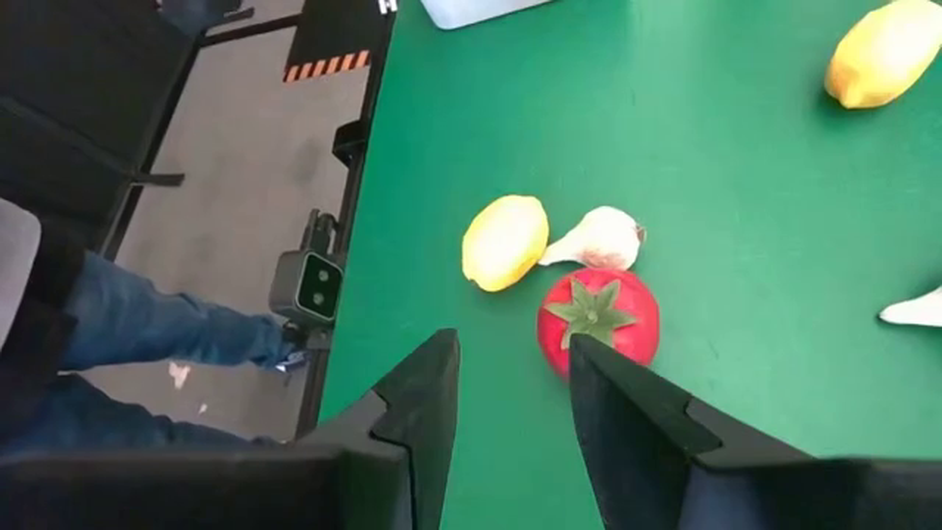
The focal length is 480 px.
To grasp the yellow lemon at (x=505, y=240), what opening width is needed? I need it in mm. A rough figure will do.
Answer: About 66 millimeters.
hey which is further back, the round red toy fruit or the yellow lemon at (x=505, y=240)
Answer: The yellow lemon.
